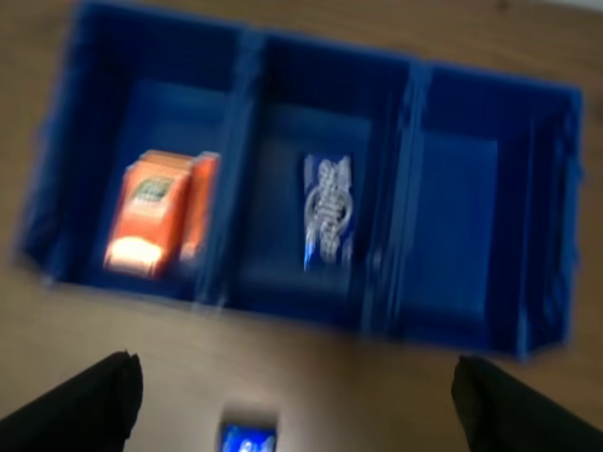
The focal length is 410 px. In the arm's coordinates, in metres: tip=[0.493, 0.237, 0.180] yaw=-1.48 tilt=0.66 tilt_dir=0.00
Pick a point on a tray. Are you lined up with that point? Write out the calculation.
Tray: at (456, 214)
Going straight down, the gripper lands at: (284, 319)
Gap right in the picture ≈ 0.129 m
Gap up in the picture ≈ 0.080 m
Picture right, in the arm's axes = (cos(yaw), sin(yaw)) = (cos(-1.48), sin(-1.48)) = (0.091, -0.996)
Picture up, in the arm's axes = (-sin(yaw), cos(yaw)) = (0.996, 0.091)
Move = gap right × picture right + gap up × picture up = 0.129 × (0.091, -0.996) + 0.080 × (0.996, 0.091) = (0.091, -0.121) m
New position = tip + move = (0.493, 0.237) + (0.091, -0.121) = (0.584, 0.116) m
Distance to move = √(0.091² + (-0.121)²) = 0.151 m
Lined up (within 0.02 m)? 0.151 ≥ 0.02, so no
